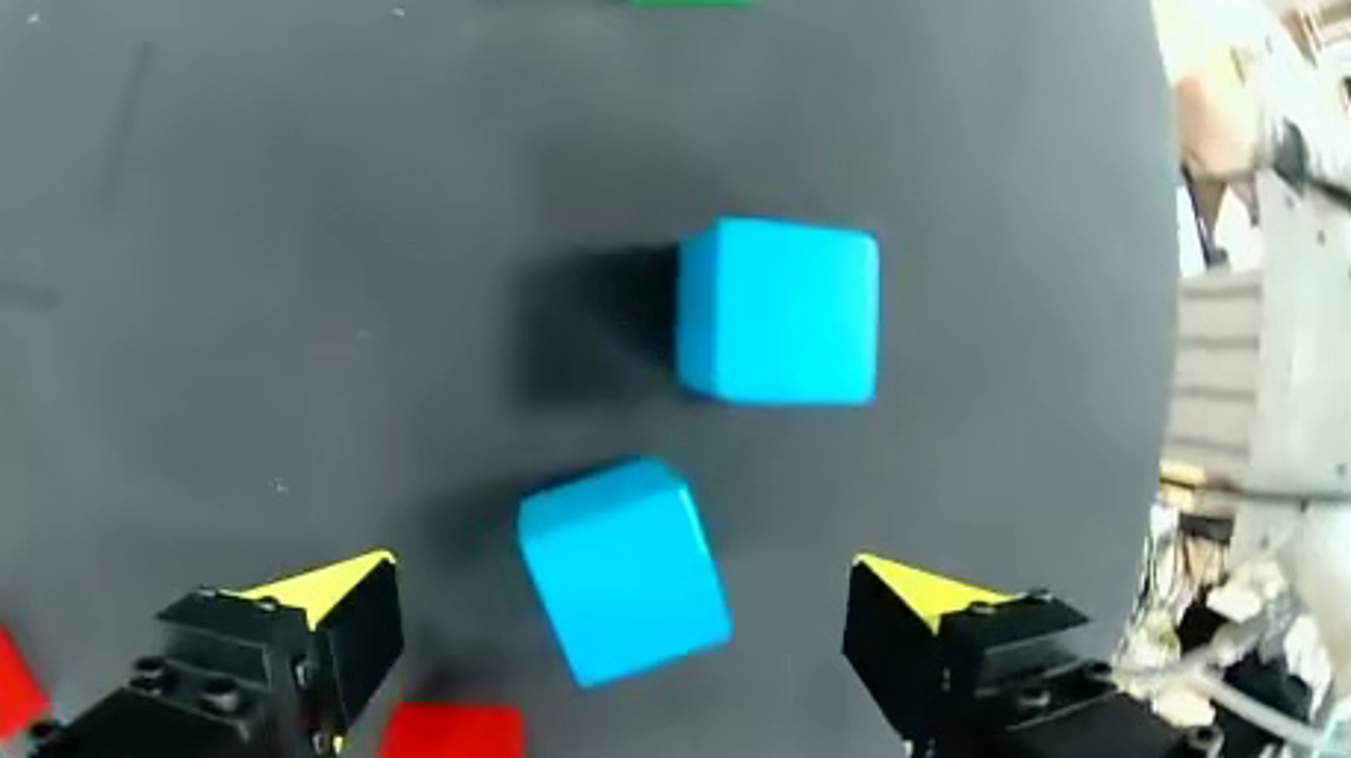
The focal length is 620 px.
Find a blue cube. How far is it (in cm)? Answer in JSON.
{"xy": [615, 553], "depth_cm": 9.8}
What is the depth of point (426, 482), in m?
0.123
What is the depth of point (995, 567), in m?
0.143
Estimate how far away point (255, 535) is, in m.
0.117
